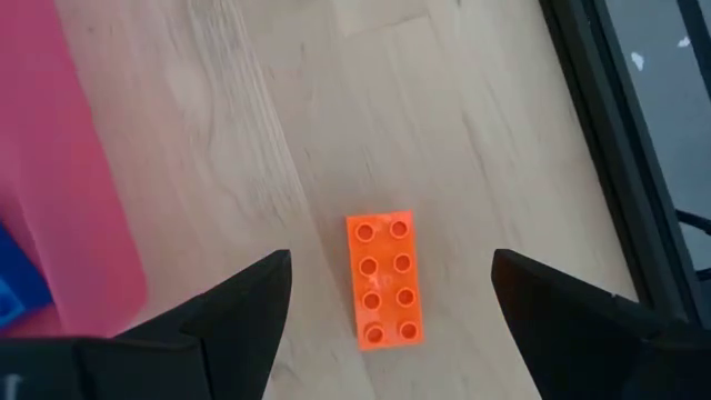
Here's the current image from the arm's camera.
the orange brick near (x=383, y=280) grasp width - 29 mm
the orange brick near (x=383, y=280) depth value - 163 mm
